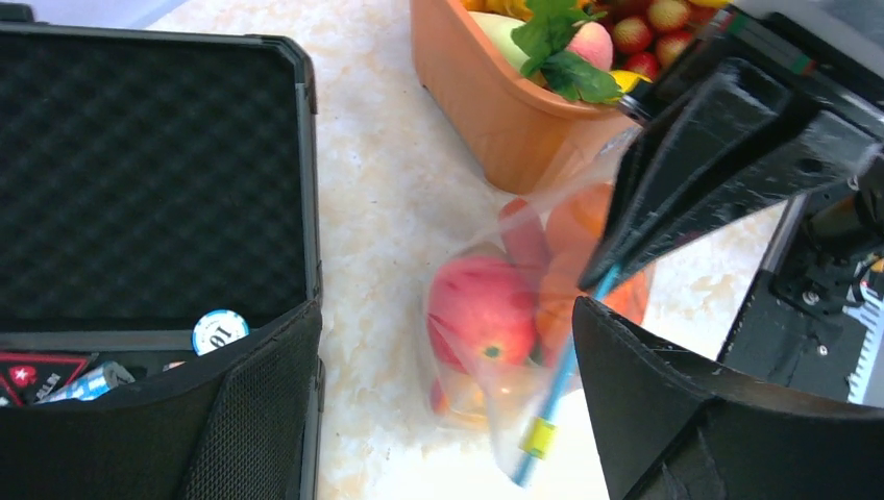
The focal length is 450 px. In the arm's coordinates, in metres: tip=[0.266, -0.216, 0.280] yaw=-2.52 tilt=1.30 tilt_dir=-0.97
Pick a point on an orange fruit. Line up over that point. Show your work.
Orange fruit: pixel (579, 216)
Going straight down, the gripper lands at: (425, 399)
Offset right in the picture ≈ 0.085 m
Offset up in the picture ≈ 0.086 m
Picture right, in the arm's axes = (cos(yaw), sin(yaw)) = (cos(-2.52), sin(-2.52)) = (-0.813, -0.582)
Picture up, in the arm's axes = (-sin(yaw), cos(yaw)) = (0.582, -0.813)
Move = offset right · picture right + offset up · picture up = 0.085 · (-0.813, -0.582) + 0.086 · (0.582, -0.813) = (-0.019, -0.119) m
Goal = tip + move = (0.266, -0.216) + (-0.019, -0.119) = (0.247, -0.335) m
Distance to move = √((-0.019)² + (-0.119)²) = 0.121 m
Already lined up (within 0.02 m)? 0.121 ≥ 0.02, so no
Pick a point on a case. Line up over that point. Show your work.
Case: pixel (161, 231)
Going straight down, the gripper lands at: (425, 399)
Offset right in the picture ≈ -0.202 m
Offset up in the picture ≈ 0.106 m
Picture right, in the arm's axes = (cos(yaw), sin(yaw)) = (cos(-2.52), sin(-2.52)) = (-0.813, -0.582)
Picture up, in the arm's axes = (-sin(yaw), cos(yaw)) = (0.582, -0.813)
Move = offset right · picture right + offset up · picture up = -0.202 · (-0.813, -0.582) + 0.106 · (0.582, -0.813) = (0.226, 0.031) m
Goal = tip + move = (0.266, -0.216) + (0.226, 0.031) = (0.492, -0.185) m
Distance to move = √(0.226² + 0.031²) = 0.228 m
Already lined up (within 0.02 m)? 0.228 ≥ 0.02, so no
